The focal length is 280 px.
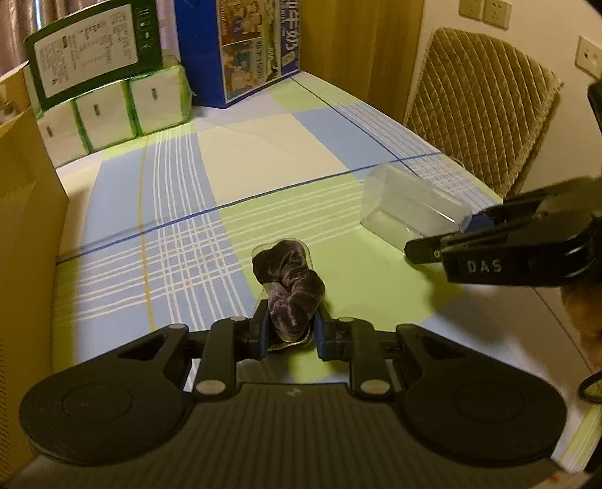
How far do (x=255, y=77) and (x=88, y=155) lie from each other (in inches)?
12.73

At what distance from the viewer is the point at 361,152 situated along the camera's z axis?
13.02 inches

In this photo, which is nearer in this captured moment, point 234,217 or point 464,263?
point 464,263

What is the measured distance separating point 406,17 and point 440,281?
88.2cm

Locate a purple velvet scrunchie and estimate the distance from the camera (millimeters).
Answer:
(288, 287), 148 millimeters

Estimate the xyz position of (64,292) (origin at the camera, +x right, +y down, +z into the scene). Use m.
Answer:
(-0.202, 0.047, 0.182)

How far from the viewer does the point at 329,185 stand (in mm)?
281

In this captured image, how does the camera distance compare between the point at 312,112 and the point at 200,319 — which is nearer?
the point at 200,319

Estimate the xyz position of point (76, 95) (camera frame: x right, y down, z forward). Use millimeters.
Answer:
(-309, -204, 270)

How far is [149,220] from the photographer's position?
0.24 m

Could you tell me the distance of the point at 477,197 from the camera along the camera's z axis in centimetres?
28.2

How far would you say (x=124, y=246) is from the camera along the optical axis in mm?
220

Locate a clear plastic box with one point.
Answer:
(408, 209)

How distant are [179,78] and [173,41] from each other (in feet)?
0.46

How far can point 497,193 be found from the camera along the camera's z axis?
60.3cm

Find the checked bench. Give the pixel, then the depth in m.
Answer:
[263, 166], 0.303 m

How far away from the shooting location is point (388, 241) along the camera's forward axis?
8.99 inches

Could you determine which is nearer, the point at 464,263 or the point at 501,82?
the point at 464,263

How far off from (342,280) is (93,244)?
23.0 cm

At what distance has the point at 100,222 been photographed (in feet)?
0.78
